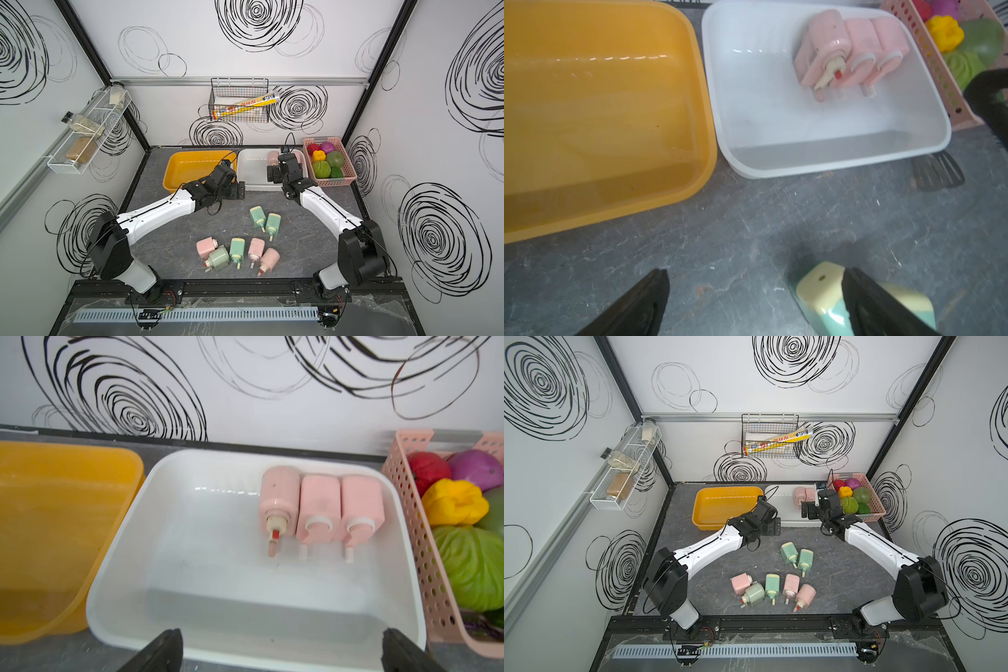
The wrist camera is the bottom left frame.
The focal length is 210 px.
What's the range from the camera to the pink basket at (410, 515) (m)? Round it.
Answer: The pink basket at (410, 515) sits about 0.29 metres away.
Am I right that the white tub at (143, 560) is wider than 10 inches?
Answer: Yes.
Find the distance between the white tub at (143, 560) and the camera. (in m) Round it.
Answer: Depth: 0.28 metres.
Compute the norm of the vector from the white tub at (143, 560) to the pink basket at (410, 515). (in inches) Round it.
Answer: Somewhere around 15 inches.
